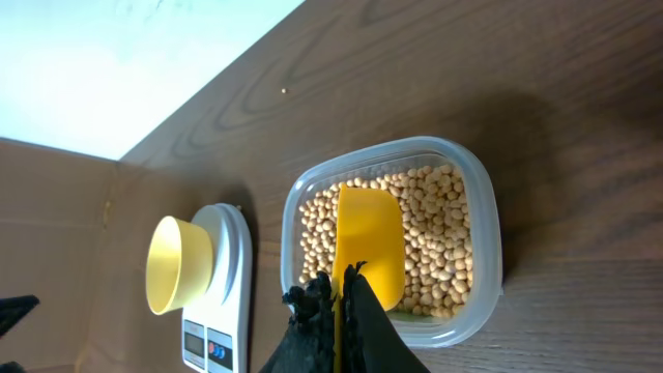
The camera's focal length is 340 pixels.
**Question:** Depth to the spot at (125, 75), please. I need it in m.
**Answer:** 0.63m or so.

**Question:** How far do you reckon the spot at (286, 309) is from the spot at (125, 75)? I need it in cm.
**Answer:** The distance is about 55cm.

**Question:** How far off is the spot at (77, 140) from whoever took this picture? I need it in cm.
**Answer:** The camera is 94cm from the spot at (77, 140).

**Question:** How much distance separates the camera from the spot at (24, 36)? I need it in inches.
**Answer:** Its depth is about 21in.

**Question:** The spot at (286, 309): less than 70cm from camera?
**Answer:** yes

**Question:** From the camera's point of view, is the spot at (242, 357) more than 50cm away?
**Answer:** no

